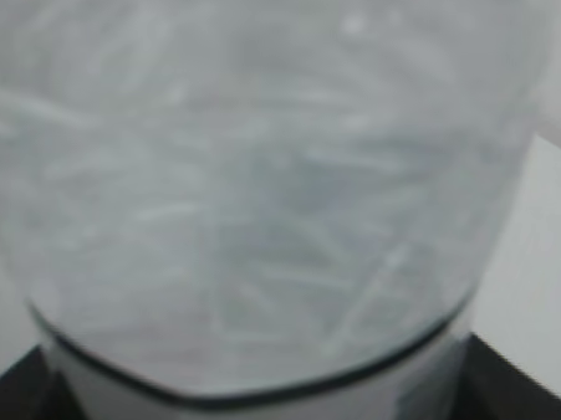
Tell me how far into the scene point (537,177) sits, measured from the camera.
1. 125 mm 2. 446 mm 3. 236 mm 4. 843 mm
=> 2.
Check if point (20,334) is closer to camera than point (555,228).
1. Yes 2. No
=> 1.
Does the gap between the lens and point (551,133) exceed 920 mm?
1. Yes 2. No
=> 2.
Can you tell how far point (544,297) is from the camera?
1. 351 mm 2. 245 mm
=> 1.
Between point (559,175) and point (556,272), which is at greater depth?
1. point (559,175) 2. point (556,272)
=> 1.
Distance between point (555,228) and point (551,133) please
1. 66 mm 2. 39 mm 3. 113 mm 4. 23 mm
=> 3.
